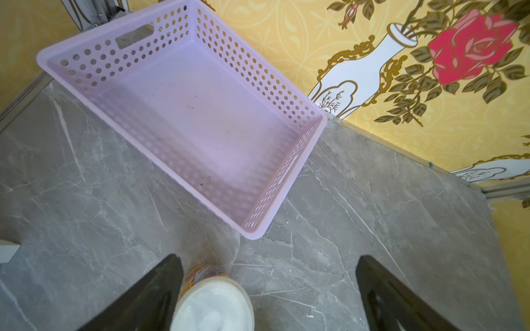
Question: Say the depth of the lilac basket near <186, 91>. Report lengths in cm. Round it.
Answer: 36 centimeters.

Question: Which side would I find the lilac basket near <186, 91> on relative to my fingers, left or right?
Answer: Left.

Question: vertical offset, wrist-cam image, gripper line to the lilac basket near <186, 91>
Report lengths in cm. Round it.
Answer: 4 centimeters up.

